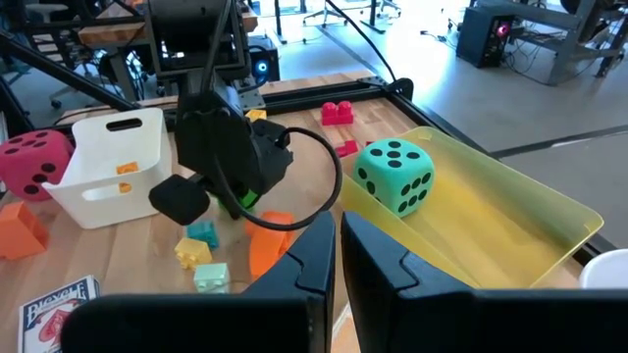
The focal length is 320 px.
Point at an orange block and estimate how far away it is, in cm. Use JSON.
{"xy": [23, 230], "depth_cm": 38.0}
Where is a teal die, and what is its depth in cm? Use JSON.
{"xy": [393, 170], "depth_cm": 38.6}
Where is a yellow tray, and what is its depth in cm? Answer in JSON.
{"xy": [496, 228], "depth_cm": 41.5}
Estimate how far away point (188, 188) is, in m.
0.34
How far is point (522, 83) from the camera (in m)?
2.89
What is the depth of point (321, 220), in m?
0.10
